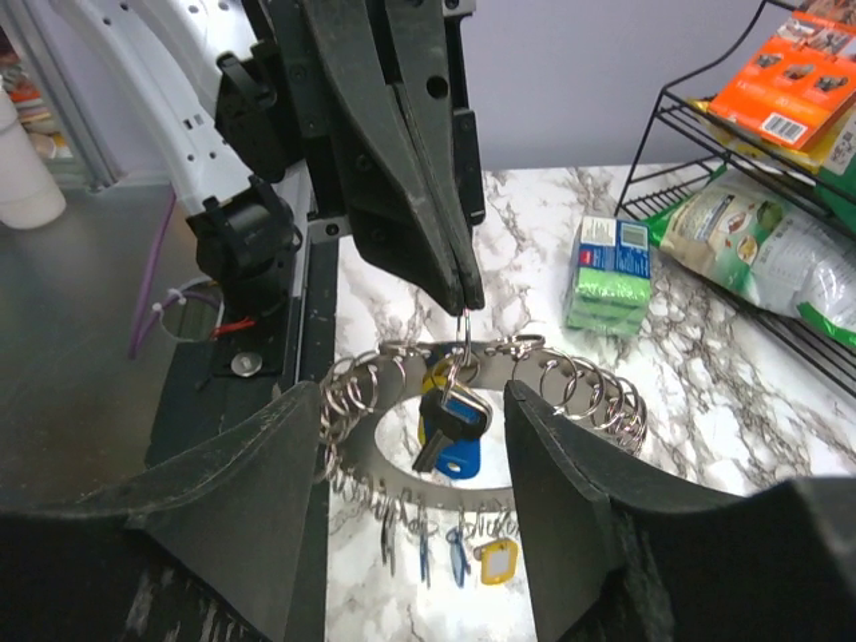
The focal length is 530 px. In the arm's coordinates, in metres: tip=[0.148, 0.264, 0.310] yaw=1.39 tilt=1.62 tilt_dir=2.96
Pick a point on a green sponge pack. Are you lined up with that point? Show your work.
Green sponge pack: at (607, 297)
Spot straight below the gripper: (408, 641)
Offset right in the image: about 0.191 m
Offset up in the image: about 0.284 m
Image right, in the arm's axes = (cos(yaw), sin(yaw)) = (cos(1.39), sin(1.39)) = (0.180, 0.984)
Image up, in the arm's axes = (-sin(yaw), cos(yaw)) = (-0.984, 0.180)
Move = offset right * image right + offset up * image up = 0.191 * (0.180, 0.984) + 0.284 * (-0.984, 0.180) = (-0.245, 0.239) m
New position = tip + move = (0.148, 0.264) + (-0.245, 0.239) = (-0.097, 0.503) m
Length of the move = sqrt((-0.245)^2 + 0.239^2) = 0.342 m
Lined up (within 0.02 m)? 0.342 >= 0.02, so no
